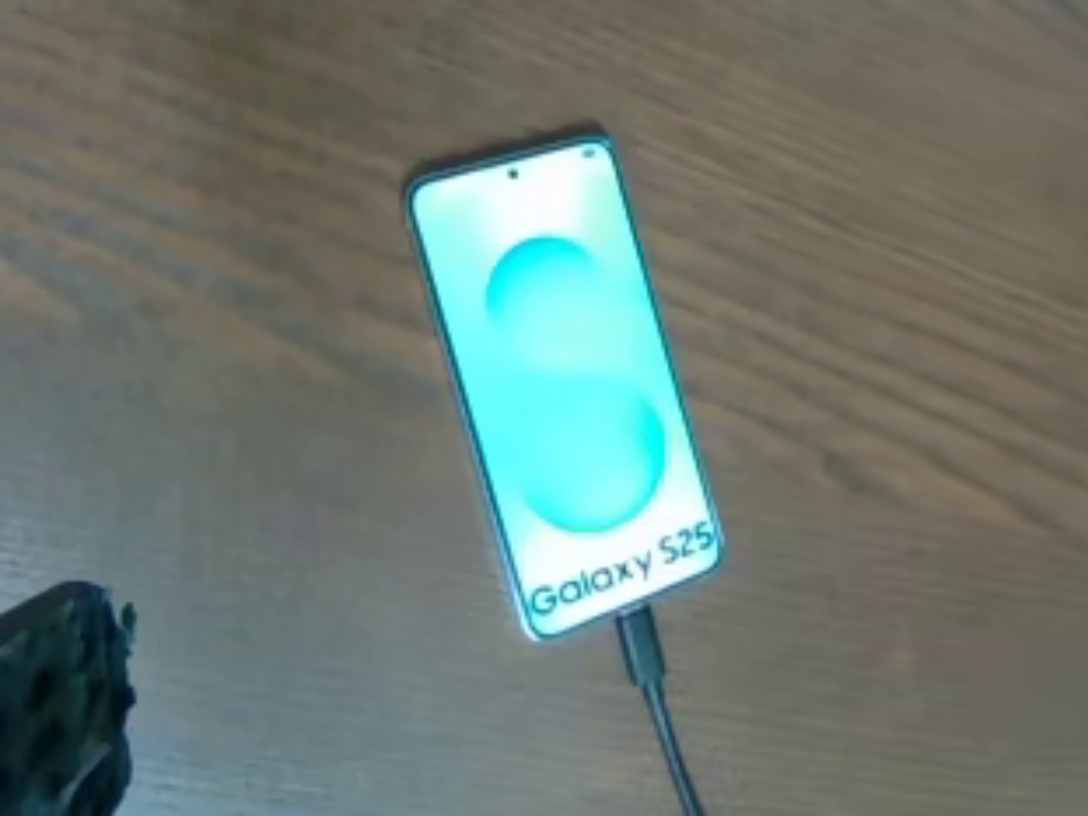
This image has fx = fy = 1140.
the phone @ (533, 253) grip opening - 69 millimetres
